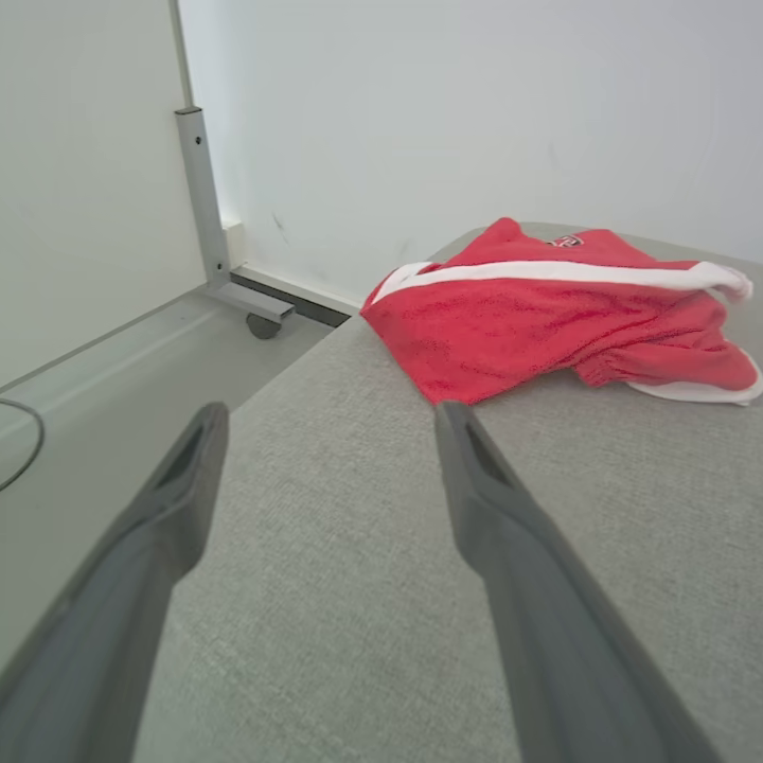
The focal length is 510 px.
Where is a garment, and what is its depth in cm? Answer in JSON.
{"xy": [557, 313], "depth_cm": 25.8}
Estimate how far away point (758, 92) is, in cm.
46.9
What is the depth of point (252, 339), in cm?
103.9
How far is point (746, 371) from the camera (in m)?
0.242
